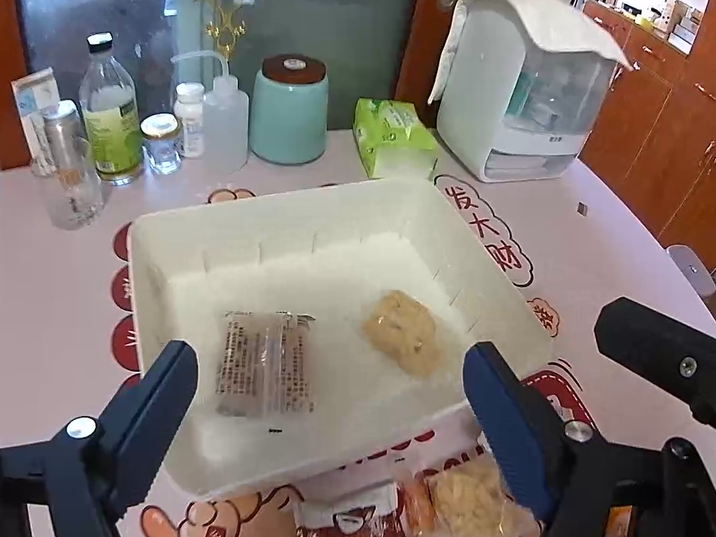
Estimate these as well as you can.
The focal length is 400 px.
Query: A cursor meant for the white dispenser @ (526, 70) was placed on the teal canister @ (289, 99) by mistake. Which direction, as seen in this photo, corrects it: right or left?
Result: Right.
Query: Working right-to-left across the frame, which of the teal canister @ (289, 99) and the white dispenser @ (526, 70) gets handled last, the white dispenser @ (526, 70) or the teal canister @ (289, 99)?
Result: The teal canister.
